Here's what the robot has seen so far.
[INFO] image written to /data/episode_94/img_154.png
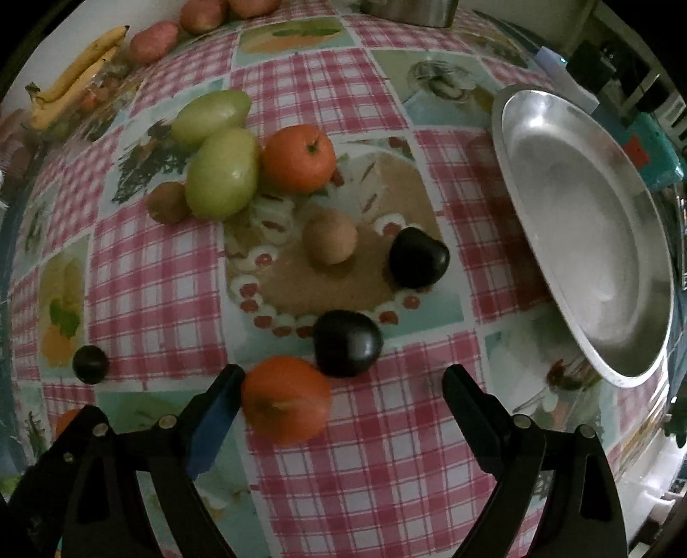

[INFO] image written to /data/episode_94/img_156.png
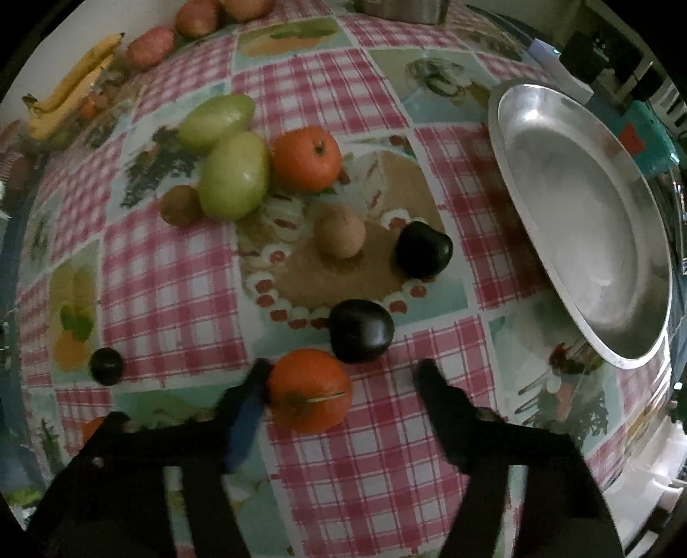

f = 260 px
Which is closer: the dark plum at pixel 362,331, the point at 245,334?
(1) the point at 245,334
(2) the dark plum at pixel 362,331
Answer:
(2) the dark plum at pixel 362,331
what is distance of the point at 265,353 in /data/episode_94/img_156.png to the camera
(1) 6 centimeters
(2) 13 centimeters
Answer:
(2) 13 centimeters
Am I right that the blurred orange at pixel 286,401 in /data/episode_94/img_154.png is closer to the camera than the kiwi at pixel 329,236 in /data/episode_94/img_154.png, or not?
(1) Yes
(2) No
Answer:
(1) Yes
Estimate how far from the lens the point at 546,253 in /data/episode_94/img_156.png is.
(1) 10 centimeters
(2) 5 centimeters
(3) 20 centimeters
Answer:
(1) 10 centimeters
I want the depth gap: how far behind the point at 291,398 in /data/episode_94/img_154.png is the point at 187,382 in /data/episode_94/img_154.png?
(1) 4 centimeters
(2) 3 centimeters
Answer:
(2) 3 centimeters
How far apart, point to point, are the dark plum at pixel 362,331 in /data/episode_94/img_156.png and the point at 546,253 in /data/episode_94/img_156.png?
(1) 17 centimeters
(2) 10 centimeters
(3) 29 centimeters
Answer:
(2) 10 centimeters
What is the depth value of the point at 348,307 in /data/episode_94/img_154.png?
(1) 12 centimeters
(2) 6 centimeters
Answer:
(1) 12 centimeters
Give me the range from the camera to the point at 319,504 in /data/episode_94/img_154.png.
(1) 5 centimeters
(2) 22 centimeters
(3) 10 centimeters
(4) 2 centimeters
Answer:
(3) 10 centimeters
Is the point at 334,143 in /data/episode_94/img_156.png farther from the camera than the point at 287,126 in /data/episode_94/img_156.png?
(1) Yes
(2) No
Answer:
(2) No
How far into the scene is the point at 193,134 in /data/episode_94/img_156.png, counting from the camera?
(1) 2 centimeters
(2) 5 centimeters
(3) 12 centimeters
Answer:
(3) 12 centimeters
